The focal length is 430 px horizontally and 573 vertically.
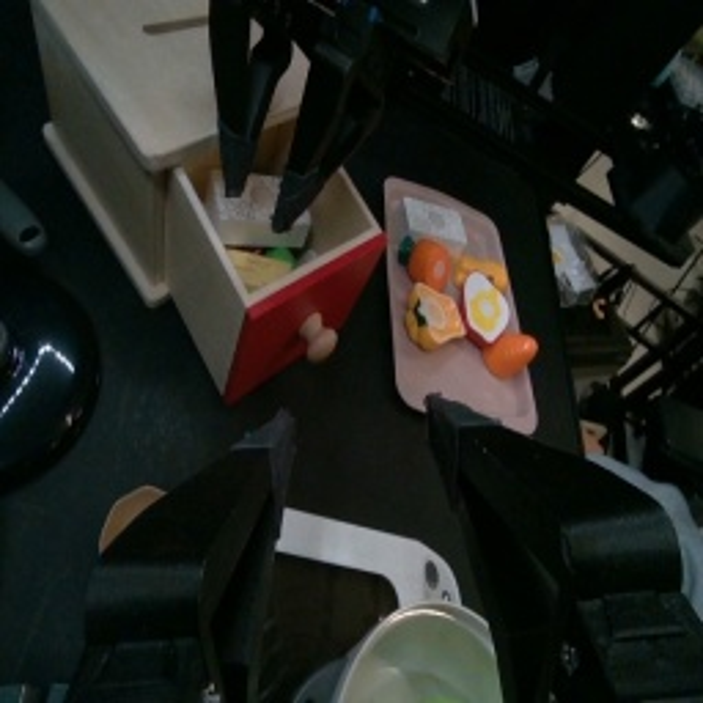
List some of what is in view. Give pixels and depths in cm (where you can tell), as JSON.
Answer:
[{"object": "pale tan box", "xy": [152, 111], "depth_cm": 24.4}, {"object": "drawer", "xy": [278, 275]}]

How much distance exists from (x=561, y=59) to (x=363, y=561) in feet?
2.310

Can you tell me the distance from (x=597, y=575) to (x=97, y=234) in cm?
35.4

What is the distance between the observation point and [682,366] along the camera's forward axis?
1.553m

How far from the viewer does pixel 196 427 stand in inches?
11.53

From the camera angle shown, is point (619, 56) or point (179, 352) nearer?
point (179, 352)

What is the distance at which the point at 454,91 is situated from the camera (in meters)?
0.651

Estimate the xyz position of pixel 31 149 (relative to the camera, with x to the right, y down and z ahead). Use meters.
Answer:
(-0.248, -0.120, 0.329)

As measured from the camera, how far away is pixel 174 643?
0.068 metres

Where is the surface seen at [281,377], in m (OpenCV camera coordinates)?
(-0.055, 0.013, 0.334)

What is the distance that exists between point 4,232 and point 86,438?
110 millimetres

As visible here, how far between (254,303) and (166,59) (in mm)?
134

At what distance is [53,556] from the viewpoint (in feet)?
0.775

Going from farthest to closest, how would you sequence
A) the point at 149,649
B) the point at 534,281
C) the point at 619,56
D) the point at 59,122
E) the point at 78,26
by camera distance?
the point at 619,56 → the point at 534,281 → the point at 59,122 → the point at 78,26 → the point at 149,649

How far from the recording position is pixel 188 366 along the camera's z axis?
1.008ft

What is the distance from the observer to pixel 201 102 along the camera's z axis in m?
0.260

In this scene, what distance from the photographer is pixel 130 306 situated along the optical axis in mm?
309

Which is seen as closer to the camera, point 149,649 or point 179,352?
point 149,649
